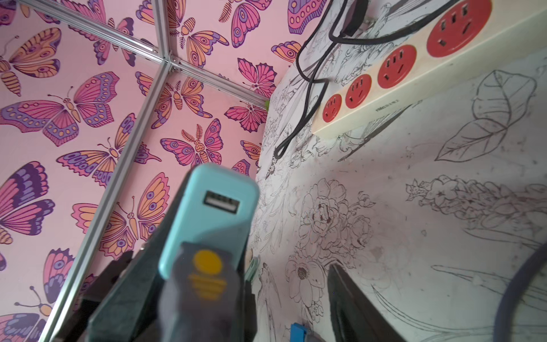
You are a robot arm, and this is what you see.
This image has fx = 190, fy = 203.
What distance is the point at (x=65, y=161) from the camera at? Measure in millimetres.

The camera is 532 millimetres from the point at (x=65, y=161).

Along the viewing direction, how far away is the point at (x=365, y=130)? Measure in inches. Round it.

It's roughly 9 inches from the lens.

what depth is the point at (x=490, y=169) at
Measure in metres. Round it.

Approximately 0.12 metres.

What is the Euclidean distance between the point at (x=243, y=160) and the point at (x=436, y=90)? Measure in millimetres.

Roughly 616 millimetres in a straight line.

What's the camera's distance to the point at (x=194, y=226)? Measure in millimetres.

It's about 66 millimetres away.

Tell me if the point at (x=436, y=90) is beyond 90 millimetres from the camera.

Yes

